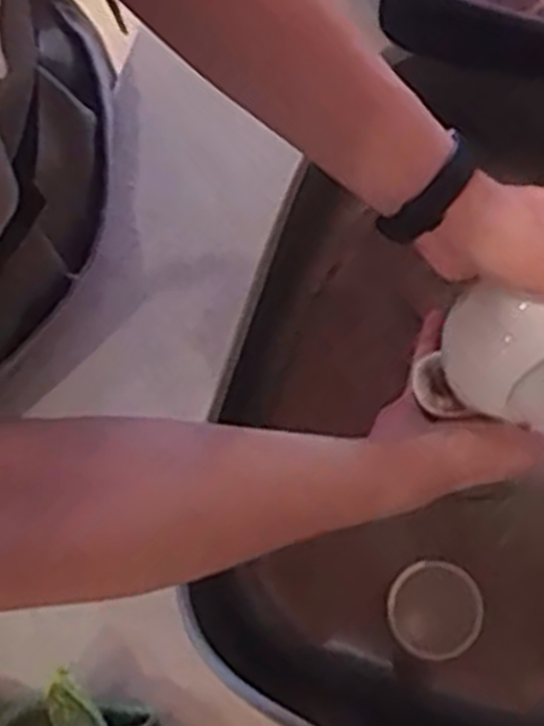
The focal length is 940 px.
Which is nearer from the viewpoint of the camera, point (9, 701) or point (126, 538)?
point (126, 538)

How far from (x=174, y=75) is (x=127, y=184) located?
7.6cm

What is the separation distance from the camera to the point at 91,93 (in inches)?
19.64

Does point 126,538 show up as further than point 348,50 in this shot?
No

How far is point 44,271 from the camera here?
0.487m

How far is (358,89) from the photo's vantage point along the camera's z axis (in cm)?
45.8

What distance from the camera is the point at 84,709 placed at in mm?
526

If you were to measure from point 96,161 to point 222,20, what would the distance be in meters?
0.113

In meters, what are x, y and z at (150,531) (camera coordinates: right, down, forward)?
(-0.052, 0.072, 0.408)

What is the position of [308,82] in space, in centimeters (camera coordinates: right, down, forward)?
(1.8, -13.8, 45.2)

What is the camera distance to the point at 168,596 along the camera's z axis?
0.563 meters

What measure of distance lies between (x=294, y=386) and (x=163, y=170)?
0.288m

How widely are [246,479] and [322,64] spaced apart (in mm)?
206

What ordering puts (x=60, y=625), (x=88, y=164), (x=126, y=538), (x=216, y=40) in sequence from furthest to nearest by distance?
(x=60, y=625) → (x=88, y=164) → (x=216, y=40) → (x=126, y=538)

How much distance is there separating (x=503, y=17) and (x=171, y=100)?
0.214 metres

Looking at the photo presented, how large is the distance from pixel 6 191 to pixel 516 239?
256 millimetres

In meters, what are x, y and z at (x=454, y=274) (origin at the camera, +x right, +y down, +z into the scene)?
(0.103, -0.050, 0.523)

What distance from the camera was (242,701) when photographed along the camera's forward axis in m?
0.548

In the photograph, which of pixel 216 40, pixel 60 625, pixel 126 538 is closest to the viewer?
pixel 126 538

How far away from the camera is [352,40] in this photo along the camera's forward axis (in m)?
0.454

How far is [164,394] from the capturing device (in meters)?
0.561

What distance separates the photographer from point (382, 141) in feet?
1.538

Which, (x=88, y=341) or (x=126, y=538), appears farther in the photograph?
(x=88, y=341)
